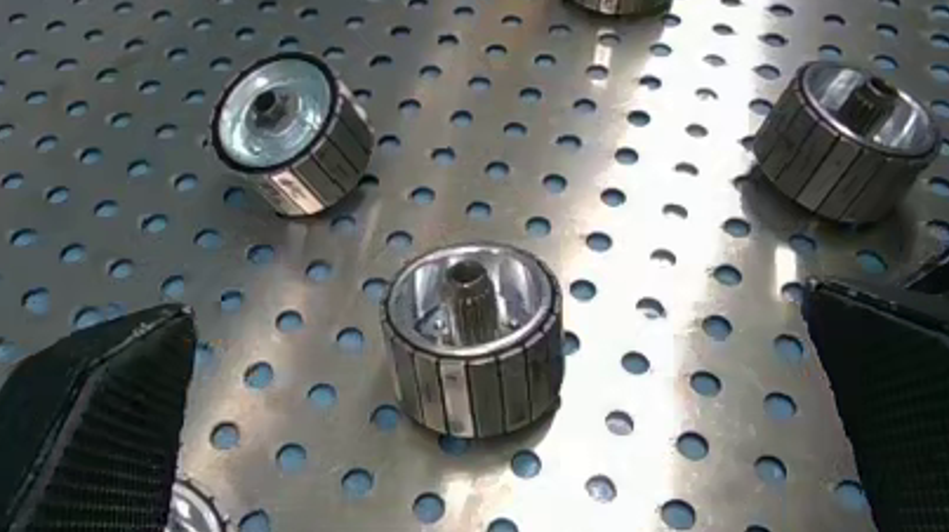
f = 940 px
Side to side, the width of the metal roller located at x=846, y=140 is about 4 cm.
